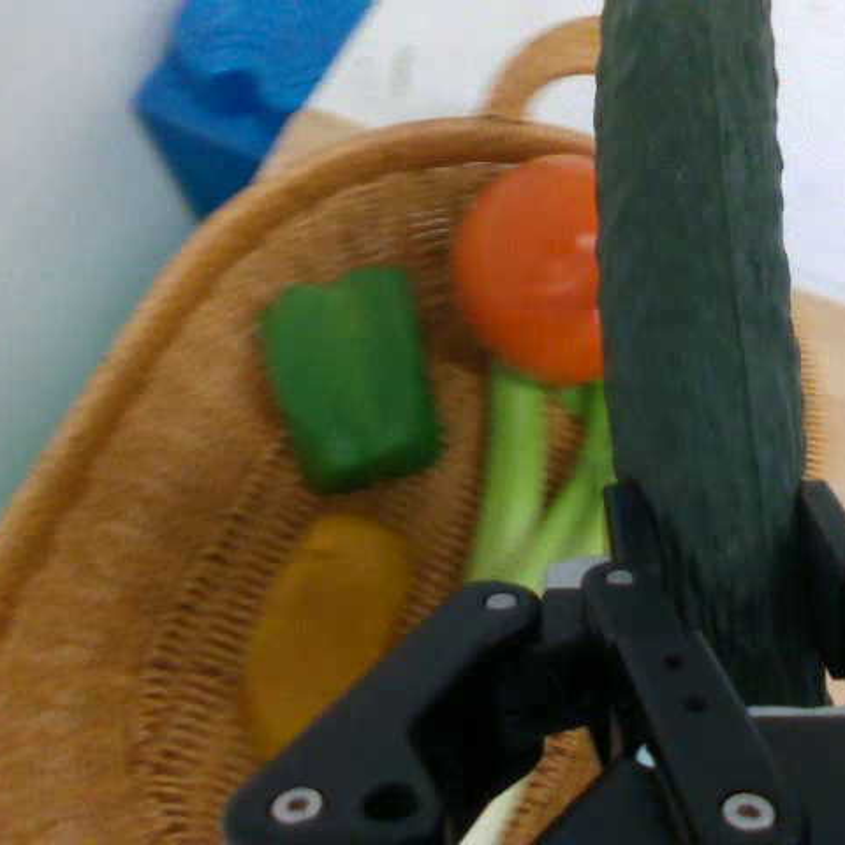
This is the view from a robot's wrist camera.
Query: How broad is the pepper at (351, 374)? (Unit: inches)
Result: 2.4 inches
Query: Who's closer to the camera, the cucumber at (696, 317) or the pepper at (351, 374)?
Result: The cucumber
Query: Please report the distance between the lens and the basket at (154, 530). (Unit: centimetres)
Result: 43.4 centimetres
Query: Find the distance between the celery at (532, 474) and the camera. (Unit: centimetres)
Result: 44.2 centimetres
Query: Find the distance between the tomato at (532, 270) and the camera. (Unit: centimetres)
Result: 39.8 centimetres
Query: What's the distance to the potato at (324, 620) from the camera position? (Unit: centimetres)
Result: 42.6 centimetres
